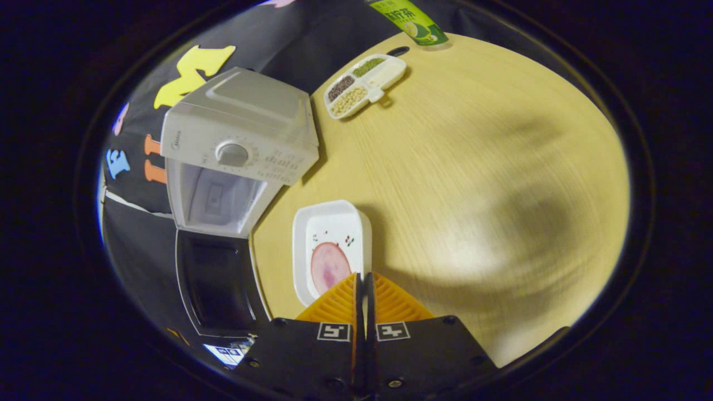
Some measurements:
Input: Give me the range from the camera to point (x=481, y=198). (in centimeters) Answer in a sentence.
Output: In camera coordinates, point (x=481, y=198) has a depth of 11.5 cm.
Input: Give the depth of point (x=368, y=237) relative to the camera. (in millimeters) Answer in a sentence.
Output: The camera sees point (x=368, y=237) at a depth of 152 mm.
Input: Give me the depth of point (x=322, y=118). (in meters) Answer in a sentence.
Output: The camera sees point (x=322, y=118) at a depth of 0.302 m.
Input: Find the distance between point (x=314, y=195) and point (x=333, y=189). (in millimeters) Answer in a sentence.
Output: The straight-line distance between point (x=314, y=195) and point (x=333, y=189) is 46 mm.
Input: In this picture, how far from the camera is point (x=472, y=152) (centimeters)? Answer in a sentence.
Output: Relative to the camera, point (x=472, y=152) sits at a depth of 12.3 cm.
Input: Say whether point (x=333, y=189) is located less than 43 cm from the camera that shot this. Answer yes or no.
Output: Yes.
